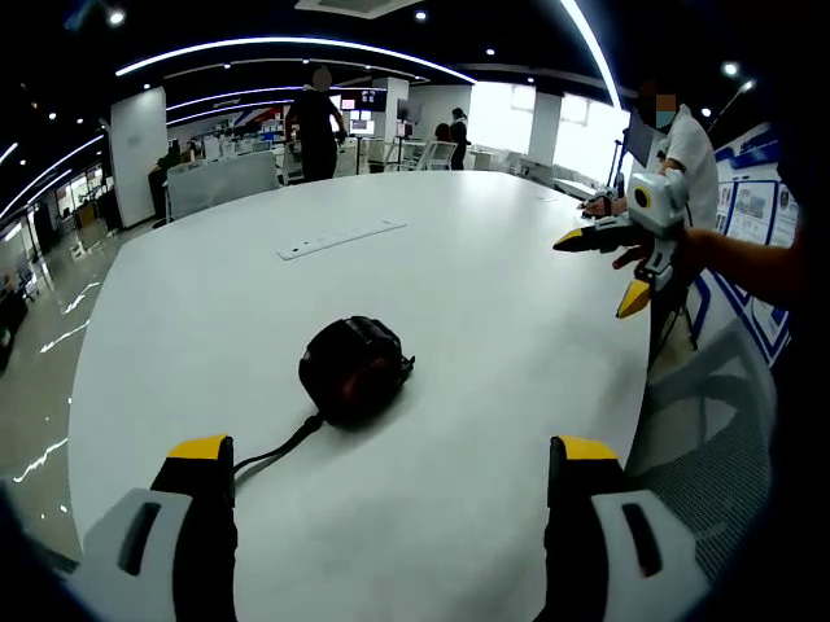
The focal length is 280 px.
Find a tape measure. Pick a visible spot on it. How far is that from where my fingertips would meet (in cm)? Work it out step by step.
Where the fingertips would meet: at (415, 451), depth ≈ 11.6 cm
Tape measure: at (353, 368), depth ≈ 20.5 cm
Ahead = object depth - fingertip depth = 20.5 - 11.6 = 8.9 cm
Right of the fingertips ≈ -4.5 cm
Down from the fingertips ≈ -2.3 cm
Total distance = √(ahead² + right² + down²) = √(8.9² + (-4.5)² + (-2.3)²) = 10.2 cm
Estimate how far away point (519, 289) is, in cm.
46.5
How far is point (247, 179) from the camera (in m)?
0.85
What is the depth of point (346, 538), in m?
0.16
